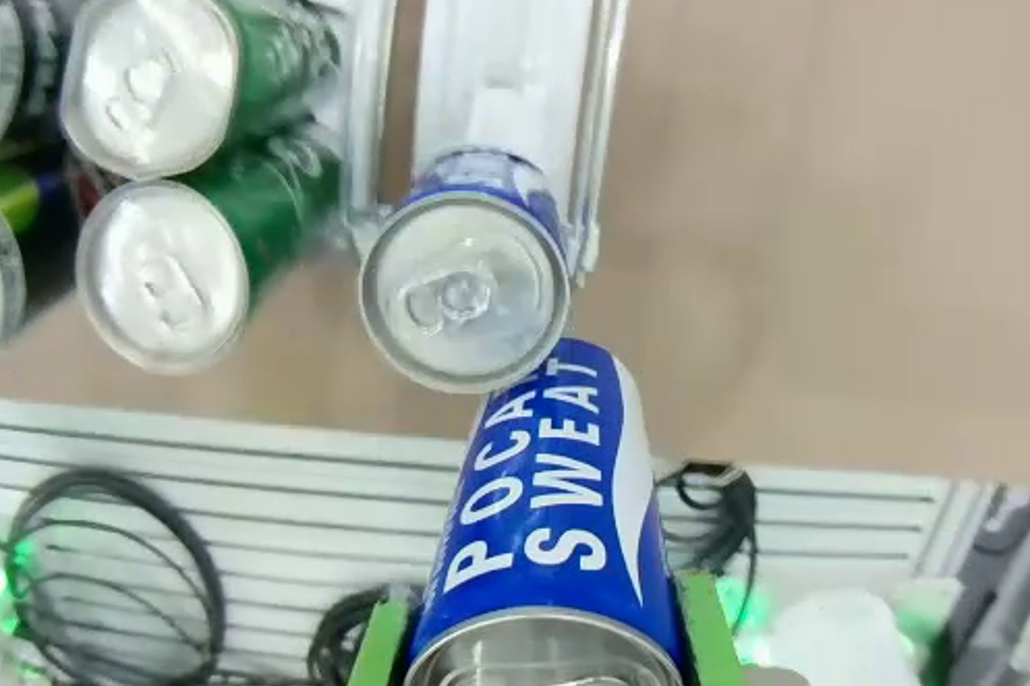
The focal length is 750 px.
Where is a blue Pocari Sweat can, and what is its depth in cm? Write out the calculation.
Location: (544, 529)
Edges: (423, 597), (664, 558)
Apparent size = sqrt((664 - 423)^2 + (597 - 558)^2) = 244 px
Actual size ≈ 4.4 cm
Distance from the camera = focal length * actual size / apparent size = 750 * 4.4 / 244 = 13.5 cm
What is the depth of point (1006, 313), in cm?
35.8
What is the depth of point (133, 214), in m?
0.16
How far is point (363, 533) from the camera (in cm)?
55.2
